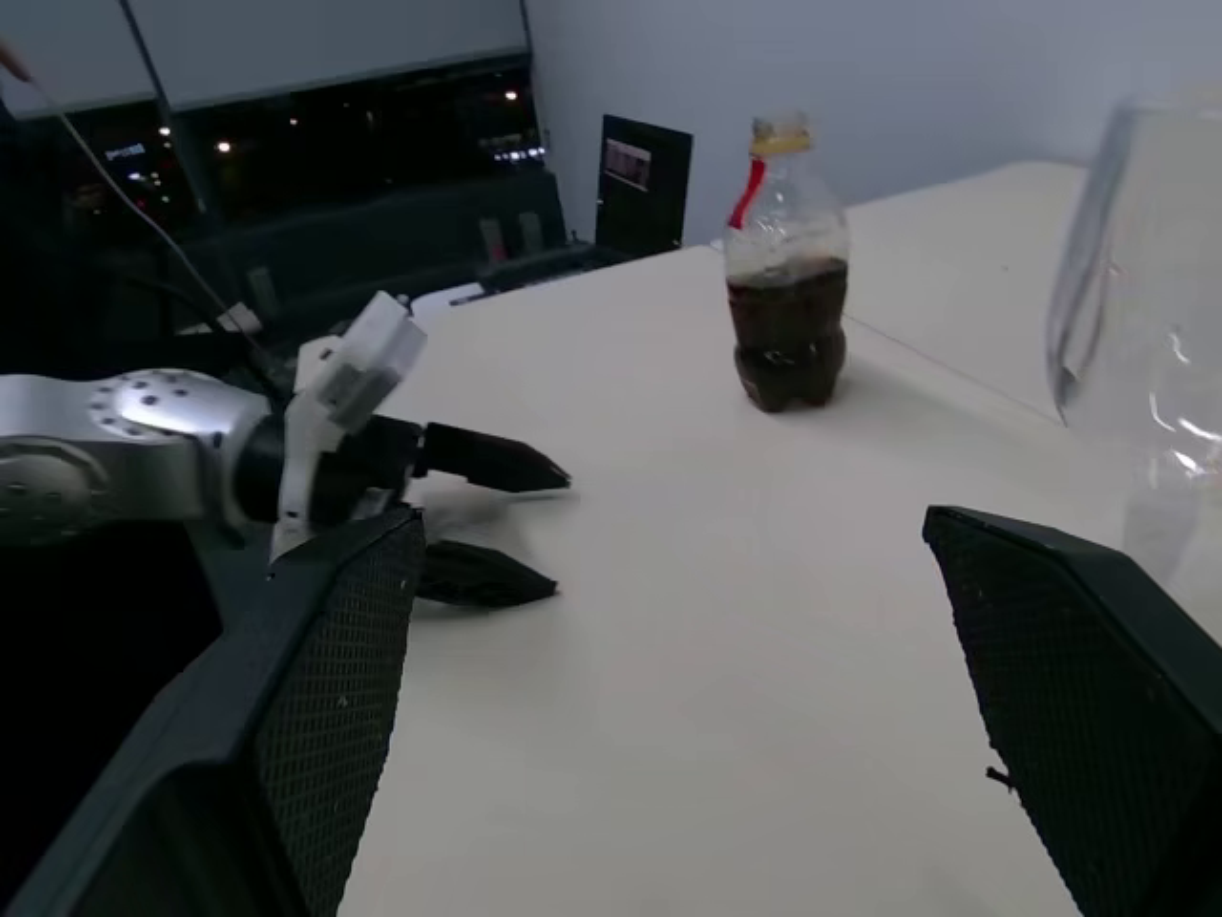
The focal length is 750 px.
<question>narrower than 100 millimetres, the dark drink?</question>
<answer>yes</answer>
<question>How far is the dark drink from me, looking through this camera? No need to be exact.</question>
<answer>I'd say 405 millimetres.</answer>
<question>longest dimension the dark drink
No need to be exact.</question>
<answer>Around 154 millimetres, longest side.</answer>
